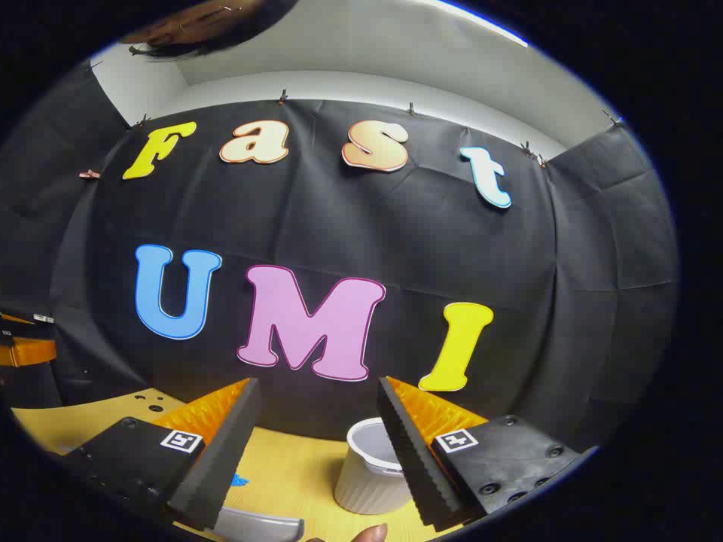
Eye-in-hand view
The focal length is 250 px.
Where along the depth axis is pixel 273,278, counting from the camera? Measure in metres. roughly 0.572 m
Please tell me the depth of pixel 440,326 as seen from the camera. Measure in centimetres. roughly 59.6 cm
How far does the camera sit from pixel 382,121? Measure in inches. roughly 26.4 in
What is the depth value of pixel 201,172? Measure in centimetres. roughly 56.3 cm
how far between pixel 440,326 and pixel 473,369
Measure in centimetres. roughly 19.9 cm
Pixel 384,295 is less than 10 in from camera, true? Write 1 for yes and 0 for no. 0
